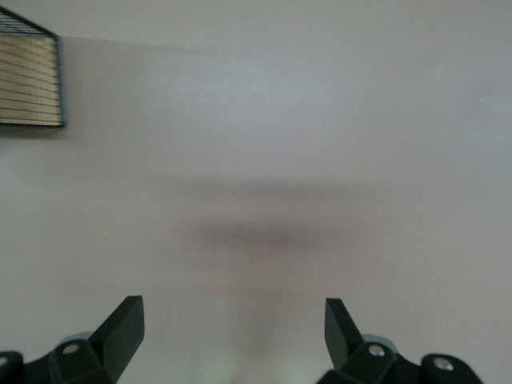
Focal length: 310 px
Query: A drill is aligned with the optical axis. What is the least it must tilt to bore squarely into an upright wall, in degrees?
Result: 79
